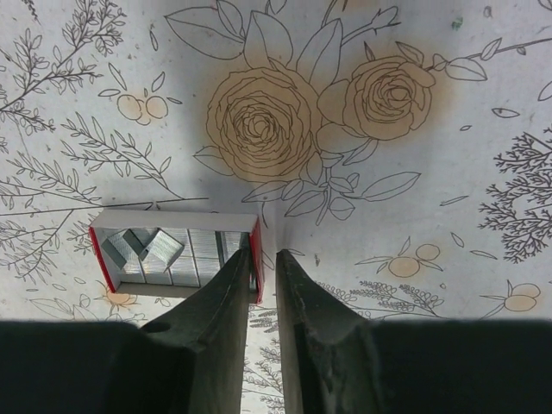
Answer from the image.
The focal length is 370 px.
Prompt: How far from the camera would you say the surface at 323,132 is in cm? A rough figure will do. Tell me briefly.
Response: Maybe 13 centimetres.

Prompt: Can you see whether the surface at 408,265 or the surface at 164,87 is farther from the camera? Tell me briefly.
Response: The surface at 408,265.

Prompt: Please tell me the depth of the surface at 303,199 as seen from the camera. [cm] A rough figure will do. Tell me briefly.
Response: 14 centimetres or so.

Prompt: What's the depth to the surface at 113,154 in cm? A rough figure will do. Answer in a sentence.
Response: The depth is 14 centimetres.

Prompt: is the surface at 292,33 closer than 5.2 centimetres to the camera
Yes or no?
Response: no

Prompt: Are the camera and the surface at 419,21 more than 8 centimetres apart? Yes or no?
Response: yes

